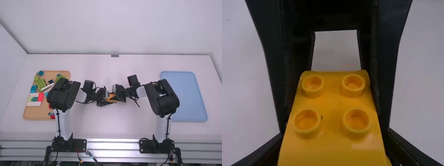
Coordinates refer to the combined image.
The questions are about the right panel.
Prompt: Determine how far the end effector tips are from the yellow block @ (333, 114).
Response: 3.7 cm

